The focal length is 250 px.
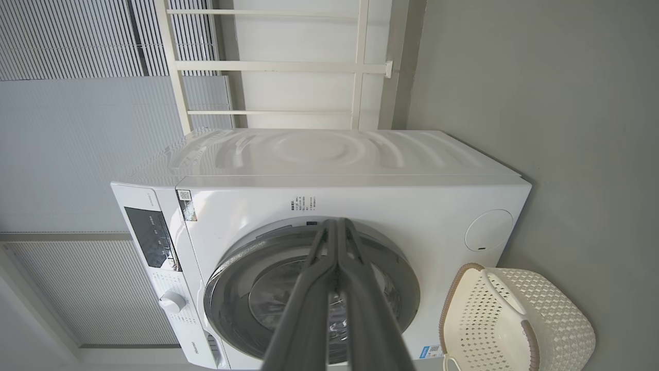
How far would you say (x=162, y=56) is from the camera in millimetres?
995

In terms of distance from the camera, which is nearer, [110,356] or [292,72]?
[292,72]

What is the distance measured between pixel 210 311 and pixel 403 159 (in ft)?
1.643

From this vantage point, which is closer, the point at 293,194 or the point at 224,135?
the point at 293,194

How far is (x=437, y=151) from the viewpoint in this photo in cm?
59.3

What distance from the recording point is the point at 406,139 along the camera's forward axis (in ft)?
2.189

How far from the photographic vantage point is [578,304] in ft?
1.266

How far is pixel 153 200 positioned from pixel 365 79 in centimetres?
89.8

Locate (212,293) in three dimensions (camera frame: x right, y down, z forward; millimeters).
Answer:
(-223, 209, 481)

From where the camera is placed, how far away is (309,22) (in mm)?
972

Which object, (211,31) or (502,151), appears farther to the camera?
(211,31)

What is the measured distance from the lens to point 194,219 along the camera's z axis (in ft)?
1.473

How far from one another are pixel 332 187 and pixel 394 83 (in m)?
0.746

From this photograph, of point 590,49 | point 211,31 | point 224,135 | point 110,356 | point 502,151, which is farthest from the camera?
point 110,356

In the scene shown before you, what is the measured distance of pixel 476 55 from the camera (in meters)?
0.656

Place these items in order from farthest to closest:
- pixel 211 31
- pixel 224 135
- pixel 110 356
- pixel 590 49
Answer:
1. pixel 110 356
2. pixel 211 31
3. pixel 224 135
4. pixel 590 49

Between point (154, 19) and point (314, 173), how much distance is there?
1007 millimetres

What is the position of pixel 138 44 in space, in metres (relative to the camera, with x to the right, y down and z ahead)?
(-0.753, -0.555, 0.968)

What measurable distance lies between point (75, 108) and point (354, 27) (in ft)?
4.049

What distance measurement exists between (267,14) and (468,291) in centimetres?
109.4

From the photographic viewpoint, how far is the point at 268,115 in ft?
3.573

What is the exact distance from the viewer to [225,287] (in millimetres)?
482

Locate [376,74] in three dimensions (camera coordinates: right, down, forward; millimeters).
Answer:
(197, -451, 1035)
